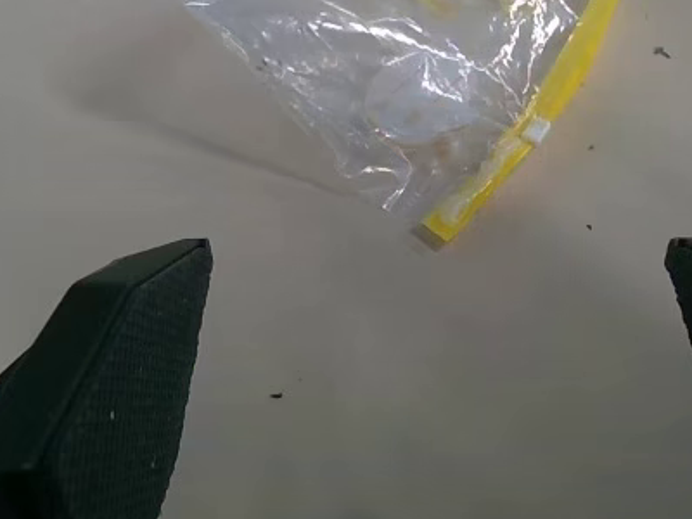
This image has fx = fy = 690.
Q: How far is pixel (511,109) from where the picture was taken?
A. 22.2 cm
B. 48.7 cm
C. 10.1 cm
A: A
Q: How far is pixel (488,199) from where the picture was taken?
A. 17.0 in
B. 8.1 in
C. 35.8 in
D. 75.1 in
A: B
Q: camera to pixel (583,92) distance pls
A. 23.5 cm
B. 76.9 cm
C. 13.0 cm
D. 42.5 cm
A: A
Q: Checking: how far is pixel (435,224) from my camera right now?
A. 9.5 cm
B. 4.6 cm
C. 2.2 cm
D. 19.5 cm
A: D
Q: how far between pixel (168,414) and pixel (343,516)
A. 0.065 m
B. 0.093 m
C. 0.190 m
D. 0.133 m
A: A
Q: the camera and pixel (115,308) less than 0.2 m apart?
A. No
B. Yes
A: B
